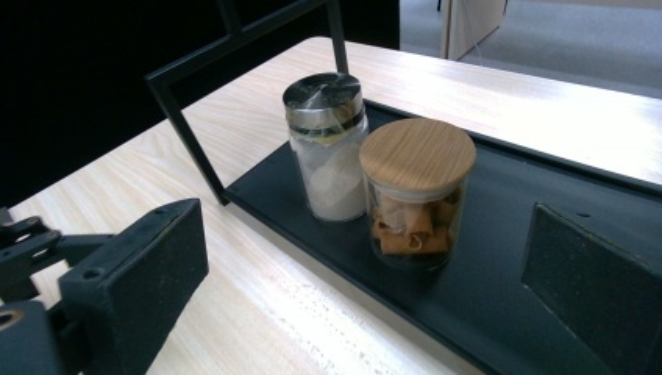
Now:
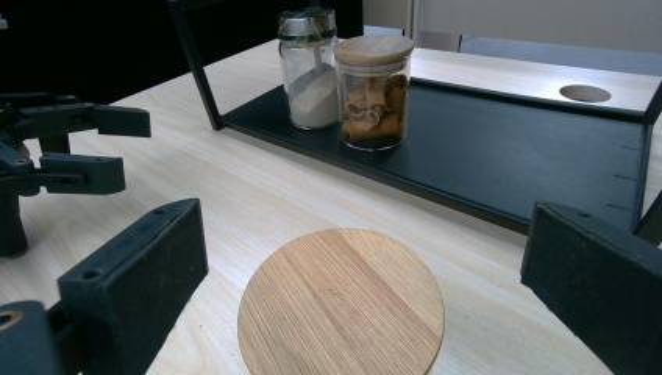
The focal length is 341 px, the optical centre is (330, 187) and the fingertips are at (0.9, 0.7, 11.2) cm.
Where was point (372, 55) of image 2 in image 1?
[409, 180]
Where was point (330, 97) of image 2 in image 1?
[356, 190]
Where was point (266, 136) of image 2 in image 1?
[279, 229]
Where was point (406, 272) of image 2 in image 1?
out of view
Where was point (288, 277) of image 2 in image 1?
out of view
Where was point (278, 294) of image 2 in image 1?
out of view
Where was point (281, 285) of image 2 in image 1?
out of view
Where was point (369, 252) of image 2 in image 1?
out of view
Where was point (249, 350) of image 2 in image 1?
out of view
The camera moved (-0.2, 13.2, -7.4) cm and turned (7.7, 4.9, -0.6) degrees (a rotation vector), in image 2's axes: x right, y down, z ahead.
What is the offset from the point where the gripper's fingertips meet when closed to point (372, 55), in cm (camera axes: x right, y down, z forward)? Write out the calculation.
In image 1: (409, 180)
Lens distortion: small
Without the rotation = (409, 180) rotated by (-7.7, -4.9, 0.6) degrees = (379, 226)
Shift in y = 226 - 55 = 171 px
Pixels from centre = 226 - 187 = 39 px
Depth = (focal length · move down - pixels from centre · move ahead) / shift = (341 · 13.2 - 39 · (-7.4)) / 171 = (4501.2 - (-288.6)) / 171 = 4789.8 / 171 = 28.0 cm
Right of the camera = (x - centre x) · depth / focal length = (372 - 330) · 28.0 / 341 = 3.4 cm
Down from the camera = (y - centre y) · depth / focal length = (55 - 187) · 28.0 / 341 = -10.8 cm
Offset = (right, down, depth) - fingertips = (3.4, -10.8, 28.0) - (0.9, 0.7, 11.2) = (2.5, -11.5, 16.8) cm
If I closed now, would that point be between the fingertips? no
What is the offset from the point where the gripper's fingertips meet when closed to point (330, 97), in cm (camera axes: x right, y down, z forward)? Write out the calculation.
In image 1: (356, 190)
Lens distortion: small
Without the rotation = (356, 190) rotated by (-7.7, -4.9, 0.6) degrees = (327, 236)
Shift in y = 236 - 97 = 139 px
Pixels from centre = 236 - 187 = 49 px
Depth = (focal length · move down - pixels from centre · move ahead) / shift = (341 · 13.2 - 49 · (-7.4)) / 139 = (4501.2 - (-362.6)) / 139 = 4863.8 / 139 = 35.0 cm
Right of the camera = (x - centre x) · depth / focal length = (330 - 330) · 35.0 / 341 = 0.0 cm
Down from the camera = (y - centre y) · depth / focal length = (97 - 187) · 35.0 / 341 = -9.2 cm
Offset = (right, down, depth) - fingertips = (0.0, -9.2, 35.0) - (0.9, 0.7, 11.2) = (-0.9, -9.9, 23.8) cm
If I closed now, would that point be between the fingertips? no
